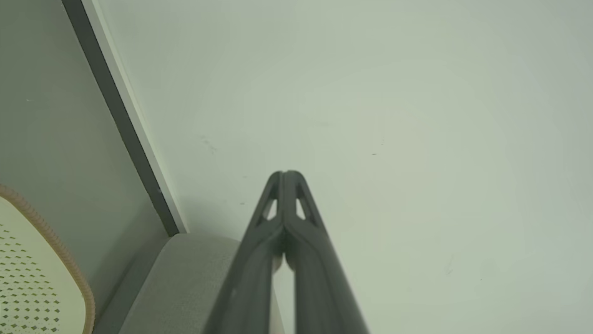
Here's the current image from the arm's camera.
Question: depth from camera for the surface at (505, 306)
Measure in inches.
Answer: The surface at (505, 306) sits about 33.2 inches away.

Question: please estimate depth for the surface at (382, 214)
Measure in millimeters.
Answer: The depth is 721 millimeters.

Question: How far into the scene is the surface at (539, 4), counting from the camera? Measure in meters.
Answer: About 0.494 meters.

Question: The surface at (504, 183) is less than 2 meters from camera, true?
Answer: Yes.

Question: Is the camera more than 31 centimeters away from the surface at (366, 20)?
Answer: Yes.

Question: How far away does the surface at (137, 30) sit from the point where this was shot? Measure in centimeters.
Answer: 54.9 centimeters, roughly.

